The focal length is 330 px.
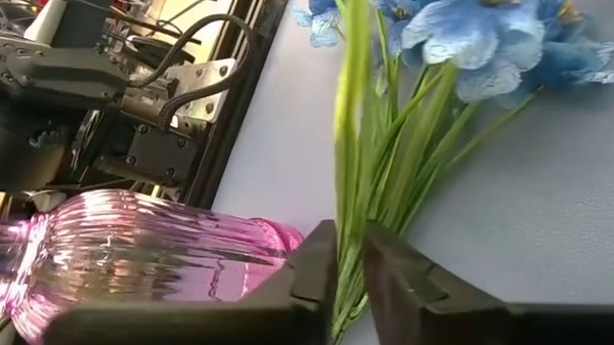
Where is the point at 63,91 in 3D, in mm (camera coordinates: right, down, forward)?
(-144, -48, 199)

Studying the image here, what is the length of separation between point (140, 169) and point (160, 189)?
32 mm

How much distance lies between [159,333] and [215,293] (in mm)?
112

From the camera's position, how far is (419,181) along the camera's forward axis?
138 mm

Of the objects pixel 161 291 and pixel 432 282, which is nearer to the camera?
pixel 432 282

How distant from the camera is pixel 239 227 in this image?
0.515 ft

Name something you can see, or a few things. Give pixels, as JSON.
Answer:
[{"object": "blue flower spray", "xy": [478, 44]}]

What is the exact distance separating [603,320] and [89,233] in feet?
0.475

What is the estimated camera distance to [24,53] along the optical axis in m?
0.197

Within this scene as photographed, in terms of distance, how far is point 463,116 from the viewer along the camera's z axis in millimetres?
135

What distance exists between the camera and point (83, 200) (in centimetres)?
13.5

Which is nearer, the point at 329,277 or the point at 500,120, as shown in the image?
the point at 329,277

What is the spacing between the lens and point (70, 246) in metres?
0.120

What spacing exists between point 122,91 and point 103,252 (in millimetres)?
143

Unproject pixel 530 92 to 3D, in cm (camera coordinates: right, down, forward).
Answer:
(8.5, -3.0, 12.1)

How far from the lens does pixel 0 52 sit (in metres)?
0.188

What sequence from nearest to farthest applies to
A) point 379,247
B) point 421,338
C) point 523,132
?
point 421,338
point 379,247
point 523,132

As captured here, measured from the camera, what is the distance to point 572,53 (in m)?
0.108
